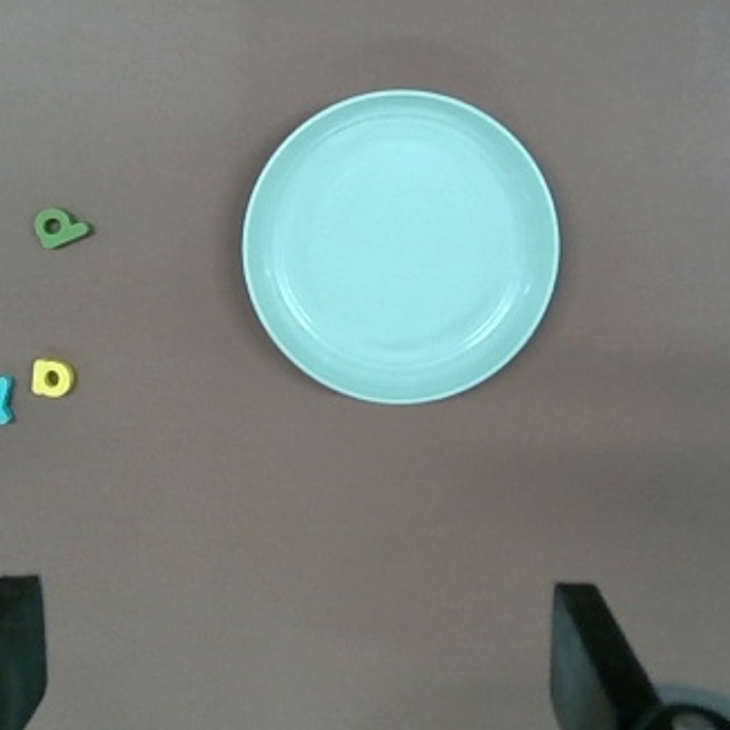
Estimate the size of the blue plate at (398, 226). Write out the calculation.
True size ≈ 19.7 cm
Opposite edges: (244, 246), (559, 246)
Size in the image = 559 − 244 = 315 px
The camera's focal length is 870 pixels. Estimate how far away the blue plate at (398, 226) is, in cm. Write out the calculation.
Depth = focal length × true size ÷ size in the image = 870 × 19.7 ÷ 315 = 54.4 cm
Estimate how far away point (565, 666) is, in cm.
13.9
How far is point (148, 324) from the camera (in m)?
0.57
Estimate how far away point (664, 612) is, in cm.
60.3
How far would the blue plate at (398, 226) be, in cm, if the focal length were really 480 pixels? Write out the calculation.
Depth = focal length × true size ÷ size in the image = 480 × 19.7 ÷ 315 = 30.0 cm
